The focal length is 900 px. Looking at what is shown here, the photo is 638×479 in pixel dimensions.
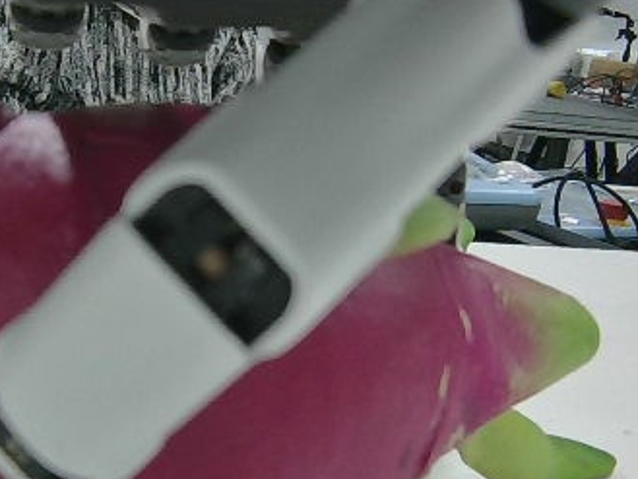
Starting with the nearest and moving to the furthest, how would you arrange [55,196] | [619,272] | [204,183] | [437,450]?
[204,183] < [55,196] < [437,450] < [619,272]

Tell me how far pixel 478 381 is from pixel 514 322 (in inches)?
0.84

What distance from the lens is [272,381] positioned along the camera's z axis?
134 millimetres

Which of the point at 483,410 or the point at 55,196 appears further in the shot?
the point at 483,410

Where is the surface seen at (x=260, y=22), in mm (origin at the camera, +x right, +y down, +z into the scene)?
(-7, -24, 100)

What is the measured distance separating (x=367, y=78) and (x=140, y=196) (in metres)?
0.021

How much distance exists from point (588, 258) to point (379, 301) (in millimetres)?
433

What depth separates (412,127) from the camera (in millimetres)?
74

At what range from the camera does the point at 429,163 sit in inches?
2.99

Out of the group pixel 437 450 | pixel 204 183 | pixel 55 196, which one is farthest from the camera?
pixel 437 450

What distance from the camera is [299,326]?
76 mm

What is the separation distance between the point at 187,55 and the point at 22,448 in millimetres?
116

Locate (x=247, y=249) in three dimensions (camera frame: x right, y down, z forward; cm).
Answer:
(-0.6, 0.1, 7.1)

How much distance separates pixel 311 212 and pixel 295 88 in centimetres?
1.1

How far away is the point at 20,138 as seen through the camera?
0.125 m

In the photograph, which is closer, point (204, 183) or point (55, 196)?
point (204, 183)

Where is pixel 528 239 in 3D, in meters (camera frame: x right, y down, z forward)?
(0.152, 0.000, 0.681)

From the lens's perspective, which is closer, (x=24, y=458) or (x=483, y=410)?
(x=24, y=458)

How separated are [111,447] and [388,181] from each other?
33mm

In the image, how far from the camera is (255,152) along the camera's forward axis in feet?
0.237

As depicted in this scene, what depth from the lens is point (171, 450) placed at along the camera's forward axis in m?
0.127

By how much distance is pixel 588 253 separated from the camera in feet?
1.855

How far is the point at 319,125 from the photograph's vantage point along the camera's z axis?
0.238 ft
